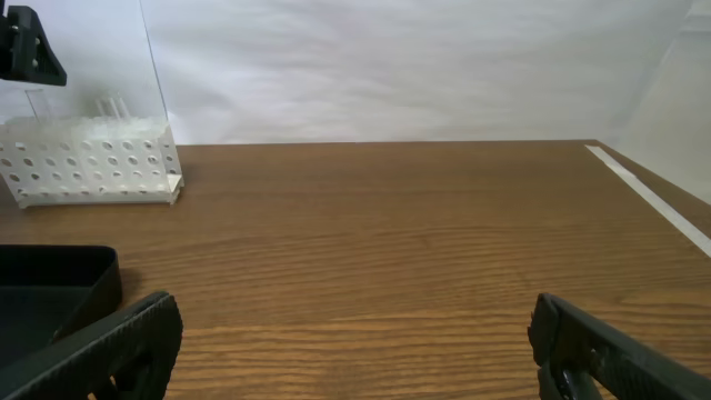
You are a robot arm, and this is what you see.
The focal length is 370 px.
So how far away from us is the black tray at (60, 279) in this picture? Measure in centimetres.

Roughly 32 centimetres

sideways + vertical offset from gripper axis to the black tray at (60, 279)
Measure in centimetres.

27 centimetres left, 14 centimetres down

